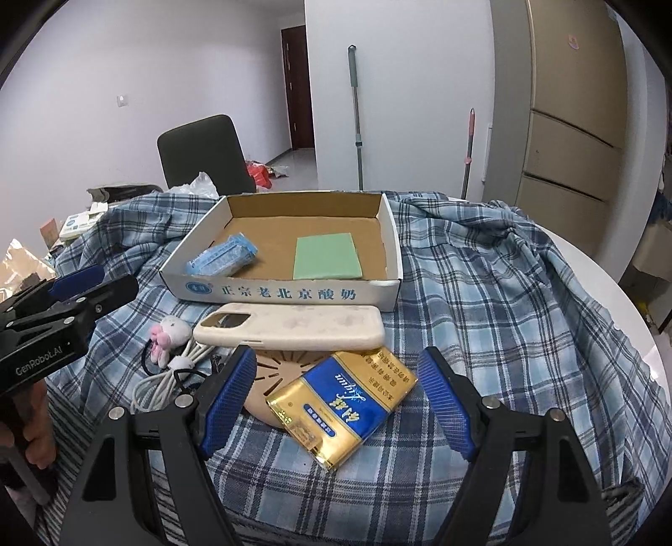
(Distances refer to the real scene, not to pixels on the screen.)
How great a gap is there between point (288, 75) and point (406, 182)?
129.75 inches

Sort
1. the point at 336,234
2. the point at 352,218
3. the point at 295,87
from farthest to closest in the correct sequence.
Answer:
the point at 295,87 > the point at 352,218 > the point at 336,234

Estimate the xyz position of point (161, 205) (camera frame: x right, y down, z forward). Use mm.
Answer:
(-280, -121, 337)

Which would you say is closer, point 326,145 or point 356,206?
point 356,206

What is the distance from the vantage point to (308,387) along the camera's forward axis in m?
0.144

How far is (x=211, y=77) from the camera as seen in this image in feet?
5.608

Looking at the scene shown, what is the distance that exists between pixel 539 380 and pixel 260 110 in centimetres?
359.6

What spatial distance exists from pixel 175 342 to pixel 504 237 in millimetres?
382

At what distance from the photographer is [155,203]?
33.3 centimetres

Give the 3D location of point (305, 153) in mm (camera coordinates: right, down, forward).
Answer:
(-460, -1978, 3649)

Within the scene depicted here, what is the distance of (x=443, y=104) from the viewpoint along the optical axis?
97.7 cm

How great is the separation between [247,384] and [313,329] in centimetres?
8.1

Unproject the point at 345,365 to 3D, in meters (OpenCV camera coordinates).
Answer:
(0.007, 0.055, 0.160)

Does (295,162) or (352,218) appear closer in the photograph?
(352,218)

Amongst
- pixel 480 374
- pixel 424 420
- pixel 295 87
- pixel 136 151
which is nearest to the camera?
pixel 424 420

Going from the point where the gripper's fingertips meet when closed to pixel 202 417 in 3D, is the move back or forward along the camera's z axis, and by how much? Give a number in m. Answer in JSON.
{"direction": "back", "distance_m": 0.064}

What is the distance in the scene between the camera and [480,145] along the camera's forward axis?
105.4 centimetres

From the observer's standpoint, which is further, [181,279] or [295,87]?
[295,87]

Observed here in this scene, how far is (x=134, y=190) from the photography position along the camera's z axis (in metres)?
0.453

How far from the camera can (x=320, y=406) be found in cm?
13.8

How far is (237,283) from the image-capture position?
0.221 metres

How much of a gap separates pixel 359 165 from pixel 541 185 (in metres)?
0.916

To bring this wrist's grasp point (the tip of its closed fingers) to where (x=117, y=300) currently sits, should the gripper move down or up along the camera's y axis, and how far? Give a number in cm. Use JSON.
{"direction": "up", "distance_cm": 2.4}

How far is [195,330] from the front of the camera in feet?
0.576

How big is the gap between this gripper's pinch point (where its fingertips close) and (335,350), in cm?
3.9

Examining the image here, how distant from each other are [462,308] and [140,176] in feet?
6.743

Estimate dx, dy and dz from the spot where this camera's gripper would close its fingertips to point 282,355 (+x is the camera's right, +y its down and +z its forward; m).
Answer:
(-0.039, 0.018, 0.052)
